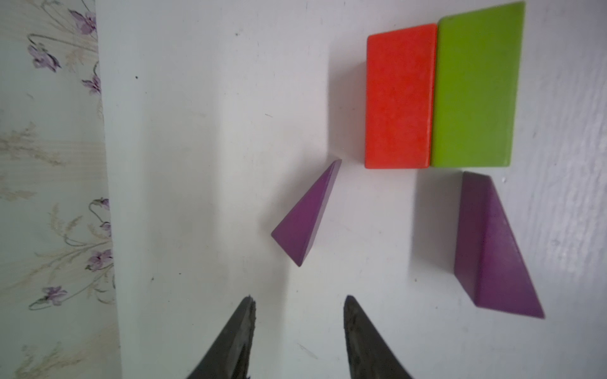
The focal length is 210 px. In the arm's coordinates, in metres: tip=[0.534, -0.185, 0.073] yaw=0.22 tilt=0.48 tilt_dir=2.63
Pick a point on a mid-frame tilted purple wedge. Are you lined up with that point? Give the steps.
Mid-frame tilted purple wedge: at (303, 219)
Spot straight below the gripper: (330, 249)
Gap right in the image ≈ -0.009 m
Gap up in the image ≈ 0.028 m
Image right, in the arm's axes = (cos(yaw), sin(yaw)) = (cos(0.22), sin(0.22)) = (0.976, 0.218)
Image up, in the arm's axes = (-sin(yaw), cos(yaw)) = (-0.218, 0.976)
Move = gap right × image right + gap up × image up = -0.009 × (0.976, 0.218) + 0.028 × (-0.218, 0.976) = (-0.015, 0.025) m
Target = tip + move = (0.534, -0.185) + (-0.015, 0.025) = (0.519, -0.160) m
Length of the move = √((-0.015)² + 0.025²) = 0.029 m
Lined up (within 0.02 m)? 0.029 ≥ 0.02, so no
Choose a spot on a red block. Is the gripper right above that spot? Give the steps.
Red block: at (398, 94)
Spot straight below the gripper: (330, 249)
Gap right in the image ≈ 0.036 m
Gap up in the image ≈ 0.088 m
Image right, in the arm's axes = (cos(yaw), sin(yaw)) = (cos(0.22), sin(0.22)) = (0.976, 0.218)
Image up, in the arm's axes = (-sin(yaw), cos(yaw)) = (-0.218, 0.976)
Move = gap right × image right + gap up × image up = 0.036 × (0.976, 0.218) + 0.088 × (-0.218, 0.976) = (0.016, 0.094) m
Target = tip + move = (0.534, -0.185) + (0.016, 0.094) = (0.550, -0.091) m
Length of the move = √(0.016² + 0.094²) = 0.095 m
Lined up (within 0.02 m)? 0.095 ≥ 0.02, so no
